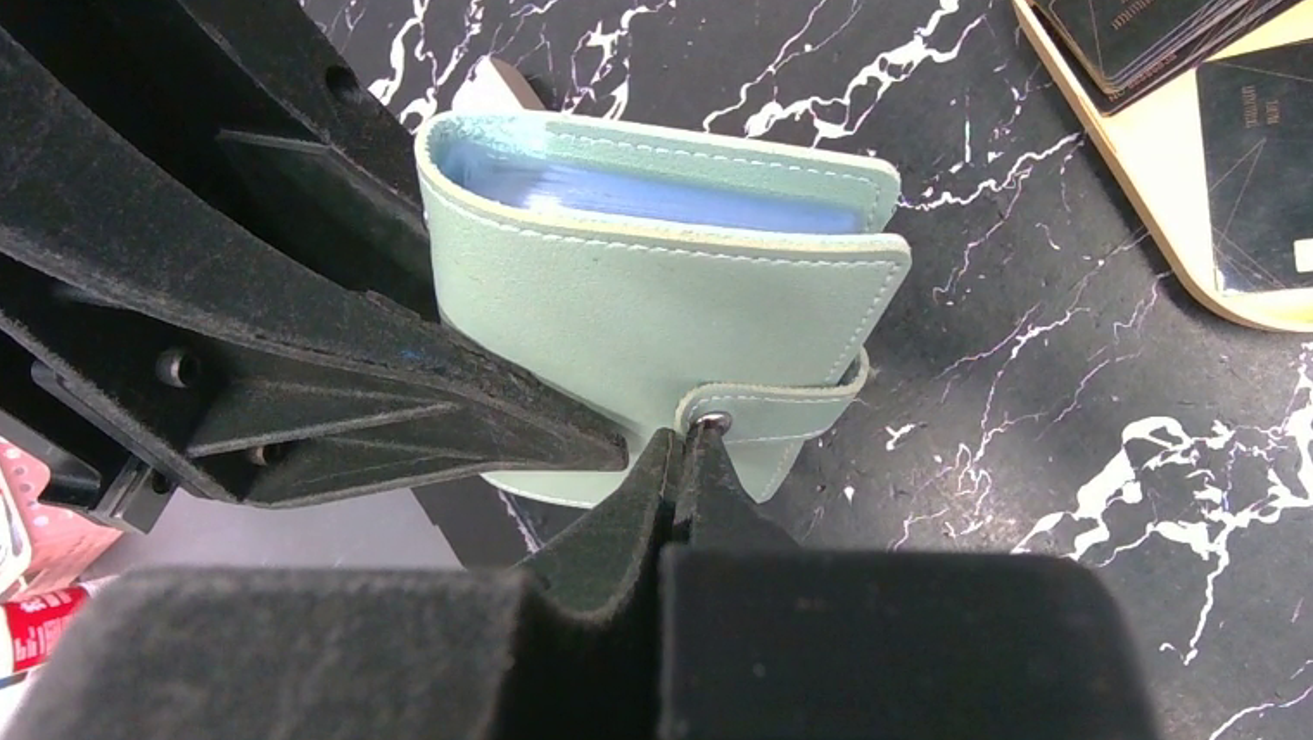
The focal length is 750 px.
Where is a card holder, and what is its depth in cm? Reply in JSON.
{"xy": [679, 305], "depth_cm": 11.9}
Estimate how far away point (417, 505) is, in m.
0.472
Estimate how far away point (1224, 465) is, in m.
0.270
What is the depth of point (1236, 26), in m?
0.260
